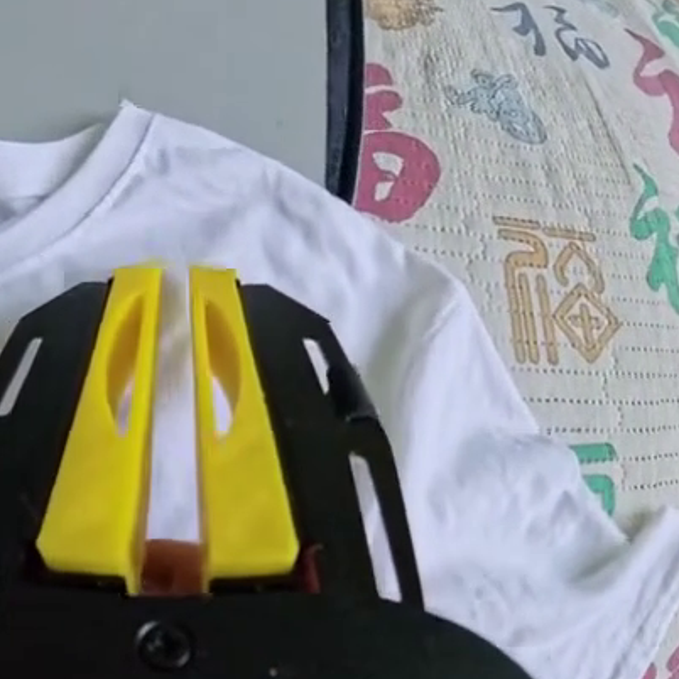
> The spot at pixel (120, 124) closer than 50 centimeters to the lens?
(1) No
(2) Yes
(2) Yes
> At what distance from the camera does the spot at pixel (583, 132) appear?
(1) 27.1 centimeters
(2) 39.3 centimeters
(2) 39.3 centimeters
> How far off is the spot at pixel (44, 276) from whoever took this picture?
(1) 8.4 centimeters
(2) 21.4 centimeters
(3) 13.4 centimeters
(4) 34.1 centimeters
(2) 21.4 centimeters
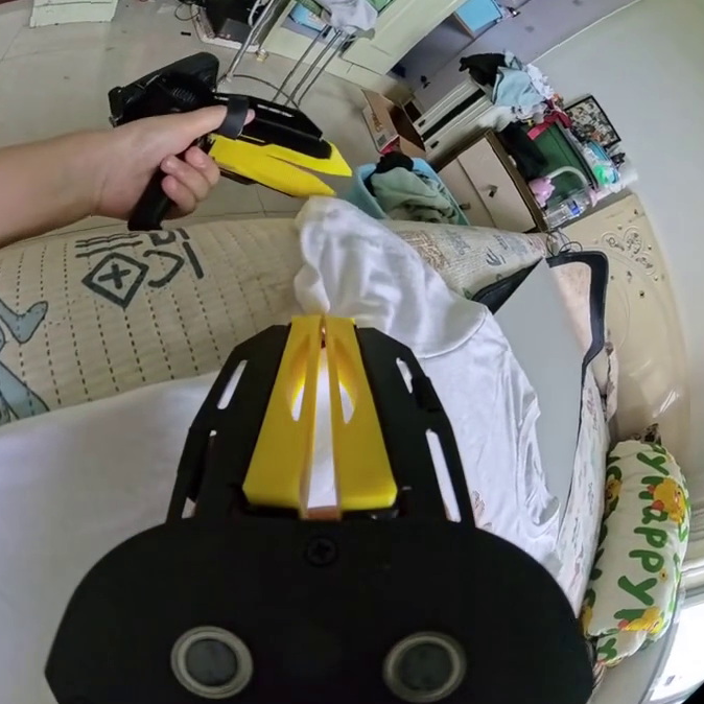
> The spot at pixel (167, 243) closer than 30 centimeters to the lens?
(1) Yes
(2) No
(1) Yes
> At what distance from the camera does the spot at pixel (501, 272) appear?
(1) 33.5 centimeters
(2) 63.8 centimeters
(2) 63.8 centimeters
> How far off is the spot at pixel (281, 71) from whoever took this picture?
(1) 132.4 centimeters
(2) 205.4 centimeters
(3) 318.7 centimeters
(1) 132.4 centimeters
